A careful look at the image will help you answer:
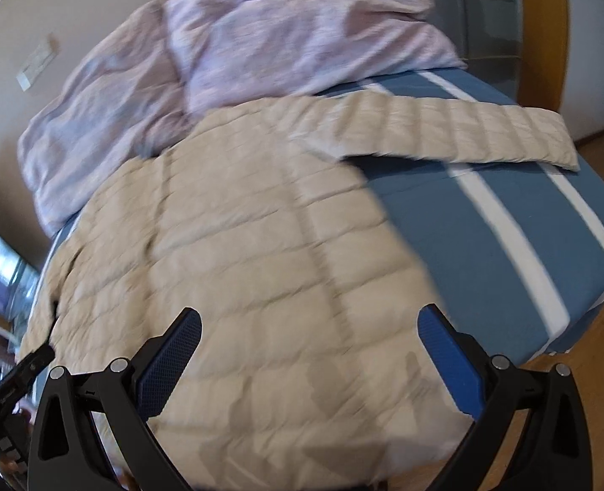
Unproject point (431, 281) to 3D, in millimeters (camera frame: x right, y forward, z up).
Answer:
(114, 208, -33)

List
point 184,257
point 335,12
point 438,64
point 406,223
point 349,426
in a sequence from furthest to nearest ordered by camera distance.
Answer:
point 438,64 → point 335,12 → point 184,257 → point 406,223 → point 349,426

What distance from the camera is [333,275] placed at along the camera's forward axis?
0.22m

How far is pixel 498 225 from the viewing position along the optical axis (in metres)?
0.21

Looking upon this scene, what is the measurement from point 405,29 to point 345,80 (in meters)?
0.18

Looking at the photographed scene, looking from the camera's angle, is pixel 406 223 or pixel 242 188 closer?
pixel 406 223

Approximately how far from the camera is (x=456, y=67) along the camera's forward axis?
1.302 feet

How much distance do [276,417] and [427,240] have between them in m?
0.20

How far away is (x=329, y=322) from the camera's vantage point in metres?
0.19

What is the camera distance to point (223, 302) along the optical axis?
0.23 metres

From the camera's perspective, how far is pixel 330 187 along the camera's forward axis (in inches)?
10.99

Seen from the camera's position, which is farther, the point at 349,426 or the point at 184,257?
the point at 184,257

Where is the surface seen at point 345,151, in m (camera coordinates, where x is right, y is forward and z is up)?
(0.051, 0.295, 0.112)

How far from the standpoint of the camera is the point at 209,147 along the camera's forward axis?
411 mm

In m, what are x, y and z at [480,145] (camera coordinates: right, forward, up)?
(0.231, 0.260, 0.127)

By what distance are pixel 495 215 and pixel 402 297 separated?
15.0 cm

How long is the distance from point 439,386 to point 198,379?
19.0cm

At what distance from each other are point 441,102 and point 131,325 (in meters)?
0.53

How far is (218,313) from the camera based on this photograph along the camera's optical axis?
22.4 cm

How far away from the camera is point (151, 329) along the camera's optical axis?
234 mm

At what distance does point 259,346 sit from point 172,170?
35.0 cm

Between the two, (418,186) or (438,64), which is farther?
(438,64)

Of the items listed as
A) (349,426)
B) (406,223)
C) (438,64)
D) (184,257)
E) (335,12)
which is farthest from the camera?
(438,64)
